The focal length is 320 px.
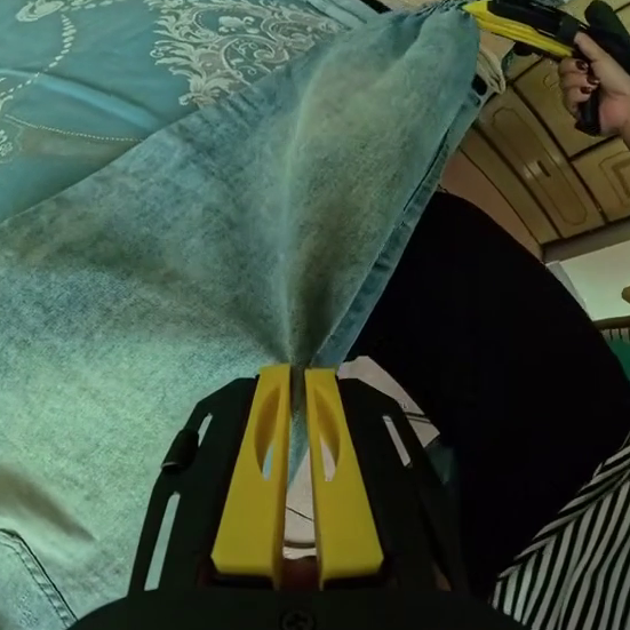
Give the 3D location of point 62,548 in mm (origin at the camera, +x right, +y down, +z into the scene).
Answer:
(-245, 209, 191)

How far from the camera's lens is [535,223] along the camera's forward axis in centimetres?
175.6

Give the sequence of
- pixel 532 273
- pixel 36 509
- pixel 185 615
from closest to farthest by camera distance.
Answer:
1. pixel 185 615
2. pixel 36 509
3. pixel 532 273

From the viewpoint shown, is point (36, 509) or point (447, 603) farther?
point (36, 509)

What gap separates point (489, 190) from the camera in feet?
5.667

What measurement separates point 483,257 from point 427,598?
422 mm

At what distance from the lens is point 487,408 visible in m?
0.339

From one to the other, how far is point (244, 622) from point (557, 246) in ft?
7.499

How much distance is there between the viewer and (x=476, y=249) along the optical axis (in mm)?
399

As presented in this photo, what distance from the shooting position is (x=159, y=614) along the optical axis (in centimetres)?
3.6

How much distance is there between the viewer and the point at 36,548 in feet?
0.586

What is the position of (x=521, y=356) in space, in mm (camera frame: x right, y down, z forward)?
(241, 37, 331)

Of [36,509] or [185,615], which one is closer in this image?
[185,615]

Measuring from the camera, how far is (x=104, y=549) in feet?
0.670

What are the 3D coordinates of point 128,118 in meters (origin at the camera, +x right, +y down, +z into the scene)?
(-0.221, -0.257, 0.327)

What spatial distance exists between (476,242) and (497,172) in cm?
166.8

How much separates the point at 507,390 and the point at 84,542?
478mm

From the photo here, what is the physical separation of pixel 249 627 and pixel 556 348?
40.3 centimetres

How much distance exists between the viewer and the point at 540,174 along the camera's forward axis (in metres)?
1.474

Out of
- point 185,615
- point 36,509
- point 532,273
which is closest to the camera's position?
point 185,615

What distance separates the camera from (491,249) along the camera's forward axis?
395mm

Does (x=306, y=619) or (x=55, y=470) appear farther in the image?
(x=55, y=470)

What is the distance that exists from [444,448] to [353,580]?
15.13 inches
